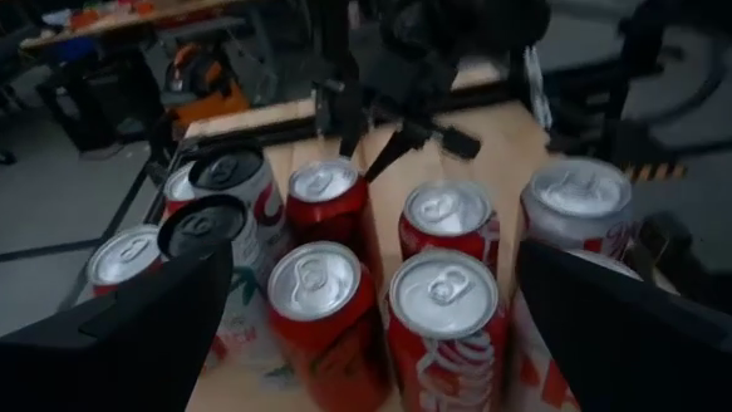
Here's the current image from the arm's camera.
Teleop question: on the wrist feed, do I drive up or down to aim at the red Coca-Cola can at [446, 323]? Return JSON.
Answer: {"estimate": "down"}
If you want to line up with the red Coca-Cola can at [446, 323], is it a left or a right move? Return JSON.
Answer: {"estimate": "right"}
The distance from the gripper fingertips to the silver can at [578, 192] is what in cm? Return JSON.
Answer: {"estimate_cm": 18.5}
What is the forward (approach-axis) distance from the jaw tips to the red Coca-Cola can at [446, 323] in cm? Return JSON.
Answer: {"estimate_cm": 6.3}
